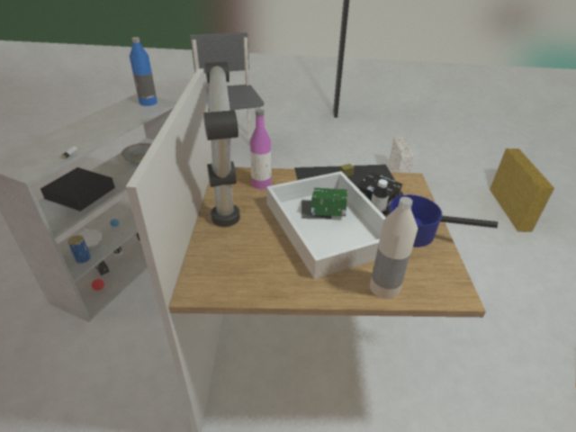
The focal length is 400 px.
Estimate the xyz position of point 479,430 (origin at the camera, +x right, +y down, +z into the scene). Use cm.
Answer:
(77.2, 86.5, 157.2)

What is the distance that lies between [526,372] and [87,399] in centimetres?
190.8

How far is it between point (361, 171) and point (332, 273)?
0.613 meters

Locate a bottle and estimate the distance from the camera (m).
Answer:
(393, 250), 1.009 m

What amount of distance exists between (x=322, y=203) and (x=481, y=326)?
121.3 cm

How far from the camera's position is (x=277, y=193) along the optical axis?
4.726 feet

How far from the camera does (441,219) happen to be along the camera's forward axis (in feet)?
4.163

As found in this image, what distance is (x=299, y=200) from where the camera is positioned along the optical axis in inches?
58.37

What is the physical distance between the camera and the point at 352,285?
115.7 cm

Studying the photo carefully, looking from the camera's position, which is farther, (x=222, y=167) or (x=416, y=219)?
(x=416, y=219)

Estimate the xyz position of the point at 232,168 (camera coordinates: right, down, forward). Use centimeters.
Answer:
(-17.0, -14.7, 125.4)

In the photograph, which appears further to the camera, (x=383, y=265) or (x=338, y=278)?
(x=338, y=278)

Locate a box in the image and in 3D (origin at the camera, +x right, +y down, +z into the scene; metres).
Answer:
(328, 202), at (0.140, -0.048, 1.353)

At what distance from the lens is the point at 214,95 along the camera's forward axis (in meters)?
1.203

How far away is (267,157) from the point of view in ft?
4.810

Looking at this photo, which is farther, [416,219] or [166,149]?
[416,219]

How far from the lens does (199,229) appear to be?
4.410 ft

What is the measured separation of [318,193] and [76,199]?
3.505ft

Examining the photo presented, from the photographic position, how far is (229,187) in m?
1.294
